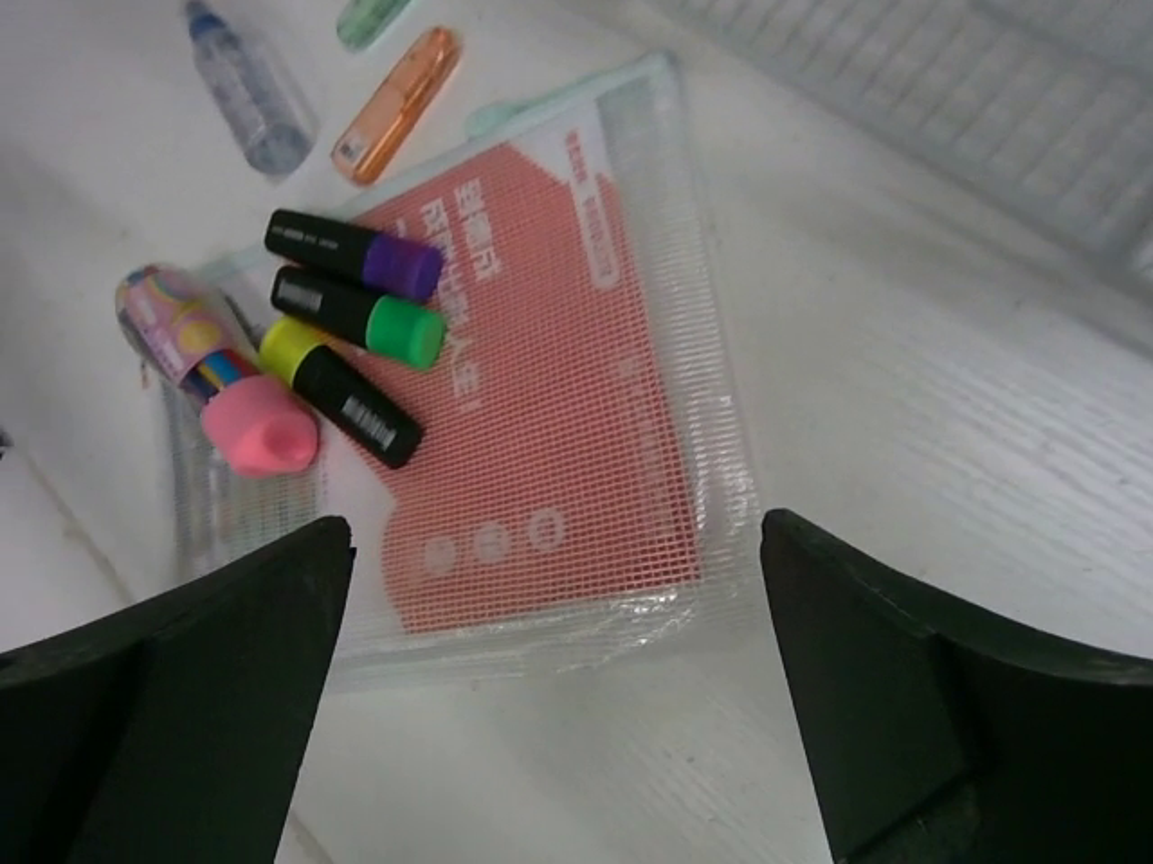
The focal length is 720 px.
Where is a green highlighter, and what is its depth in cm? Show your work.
Pixel: (402, 332)
Edges: (349, 340), (366, 289)
Span in the image = √((366 − 349)² + (340 − 289)²) = 54 px
Real span ≈ 2.5 cm
Distance from the camera = focal length × real span / span in the image = 720 × 2.5 / 54 = 33.3 cm
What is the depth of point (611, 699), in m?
0.270
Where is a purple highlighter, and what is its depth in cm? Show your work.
Pixel: (402, 269)
Edges: (345, 278), (361, 227)
Span in the image = √((361 − 345)² + (278 − 227)²) = 53 px
Real span ≈ 2.5 cm
Distance from the camera = focal length × real span / span in the image = 720 × 2.5 / 53 = 34.0 cm
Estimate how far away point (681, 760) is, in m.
0.257
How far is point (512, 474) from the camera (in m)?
0.298
